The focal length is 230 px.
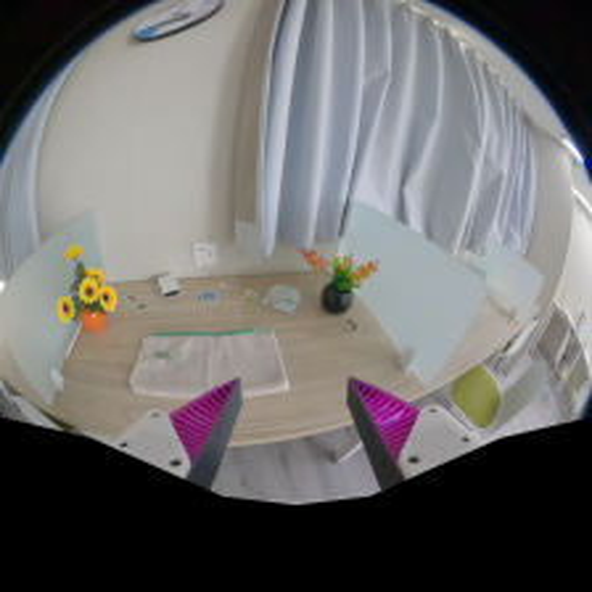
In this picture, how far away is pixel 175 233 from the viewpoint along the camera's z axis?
27.69 inches

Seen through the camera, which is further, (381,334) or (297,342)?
(381,334)

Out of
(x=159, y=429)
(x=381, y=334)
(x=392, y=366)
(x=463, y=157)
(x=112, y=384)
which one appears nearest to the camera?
(x=159, y=429)

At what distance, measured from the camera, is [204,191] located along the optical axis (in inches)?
25.76

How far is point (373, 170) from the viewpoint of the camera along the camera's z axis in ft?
2.721

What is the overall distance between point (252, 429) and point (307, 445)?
930mm

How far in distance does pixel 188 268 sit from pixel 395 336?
74.4cm

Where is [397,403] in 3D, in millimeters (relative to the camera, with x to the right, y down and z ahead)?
(56, 60, 109)

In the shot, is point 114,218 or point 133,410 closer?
point 133,410

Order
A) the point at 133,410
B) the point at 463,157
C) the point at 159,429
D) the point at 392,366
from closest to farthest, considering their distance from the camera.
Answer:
the point at 159,429 → the point at 133,410 → the point at 392,366 → the point at 463,157

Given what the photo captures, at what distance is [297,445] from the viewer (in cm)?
110.1

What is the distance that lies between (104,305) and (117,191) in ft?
1.322

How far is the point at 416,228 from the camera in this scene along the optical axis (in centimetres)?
101.9

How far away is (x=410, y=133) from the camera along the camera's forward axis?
0.766 meters

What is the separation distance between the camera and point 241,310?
2.296 ft

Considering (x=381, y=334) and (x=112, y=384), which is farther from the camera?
(x=381, y=334)

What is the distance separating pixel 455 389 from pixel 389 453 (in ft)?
4.058

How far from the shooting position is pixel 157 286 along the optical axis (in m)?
0.733

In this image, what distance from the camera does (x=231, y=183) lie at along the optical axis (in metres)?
0.666

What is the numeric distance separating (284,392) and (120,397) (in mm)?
392

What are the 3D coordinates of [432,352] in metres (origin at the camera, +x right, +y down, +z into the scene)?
(0.344, 0.146, 0.500)

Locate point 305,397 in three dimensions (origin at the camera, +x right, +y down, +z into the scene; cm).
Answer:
(2.0, 22.6, 47.7)

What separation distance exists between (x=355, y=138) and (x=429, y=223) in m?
0.661
